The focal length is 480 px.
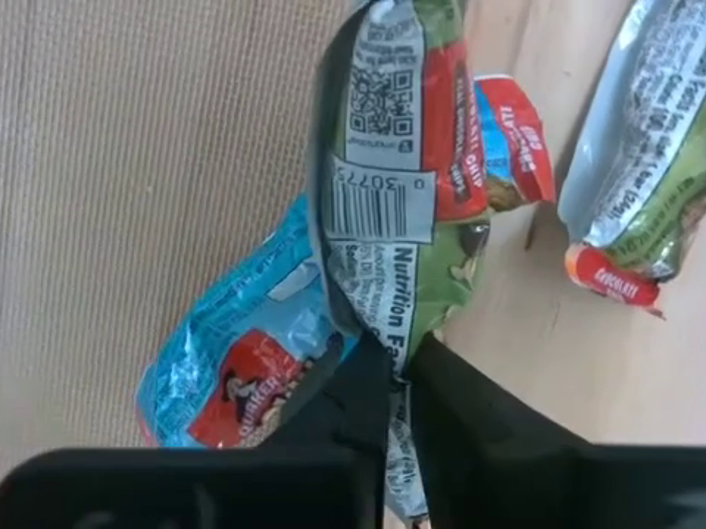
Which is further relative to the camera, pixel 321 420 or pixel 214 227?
pixel 214 227

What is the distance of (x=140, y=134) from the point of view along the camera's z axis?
0.12 metres

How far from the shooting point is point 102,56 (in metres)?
0.12

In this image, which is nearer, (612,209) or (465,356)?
(612,209)

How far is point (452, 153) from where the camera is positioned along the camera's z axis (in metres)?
0.08

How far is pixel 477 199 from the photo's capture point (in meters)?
0.09

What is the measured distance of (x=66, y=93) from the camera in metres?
0.12

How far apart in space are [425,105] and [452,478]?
0.194 ft

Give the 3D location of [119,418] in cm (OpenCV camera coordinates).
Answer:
(-6.7, 4.4, 13.6)

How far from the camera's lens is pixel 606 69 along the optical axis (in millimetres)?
124

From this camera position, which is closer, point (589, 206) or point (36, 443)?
point (589, 206)

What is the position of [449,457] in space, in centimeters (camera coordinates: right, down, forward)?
(1.4, 2.8, 6.9)

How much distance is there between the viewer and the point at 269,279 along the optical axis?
111 millimetres

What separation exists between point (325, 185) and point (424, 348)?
37 mm

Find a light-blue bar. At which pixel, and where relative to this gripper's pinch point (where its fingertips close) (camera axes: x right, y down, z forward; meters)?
[243, 353], offset (-0.035, 0.002, 0.003)

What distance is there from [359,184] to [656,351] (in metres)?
0.11

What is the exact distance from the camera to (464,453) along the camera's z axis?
0.06 meters

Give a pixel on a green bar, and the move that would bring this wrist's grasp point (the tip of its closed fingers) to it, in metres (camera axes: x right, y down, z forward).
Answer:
(677, 132), offset (0.065, -0.049, 0.000)

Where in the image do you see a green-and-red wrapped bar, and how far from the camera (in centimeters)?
(381,162), 8.3 centimeters
